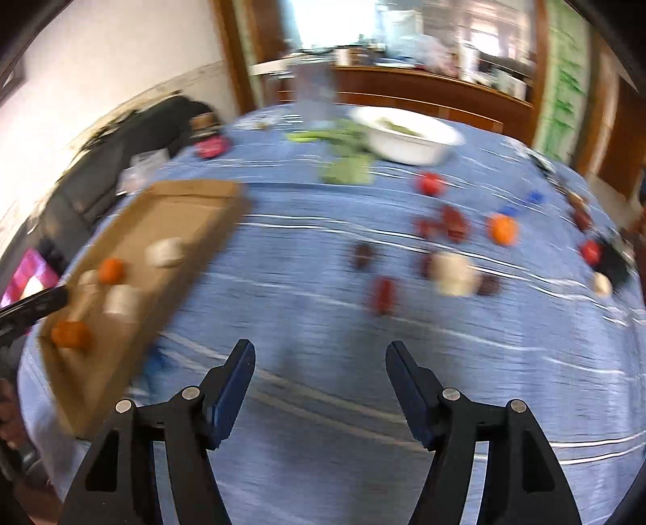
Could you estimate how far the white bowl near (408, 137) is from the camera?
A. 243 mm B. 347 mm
A
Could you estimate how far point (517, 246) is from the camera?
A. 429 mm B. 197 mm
B
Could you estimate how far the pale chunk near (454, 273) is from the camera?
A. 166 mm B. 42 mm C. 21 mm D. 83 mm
A
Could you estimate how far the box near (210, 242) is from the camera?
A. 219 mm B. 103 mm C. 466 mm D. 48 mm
A
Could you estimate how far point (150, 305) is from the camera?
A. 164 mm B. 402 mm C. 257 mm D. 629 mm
A
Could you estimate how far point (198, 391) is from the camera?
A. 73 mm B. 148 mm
A
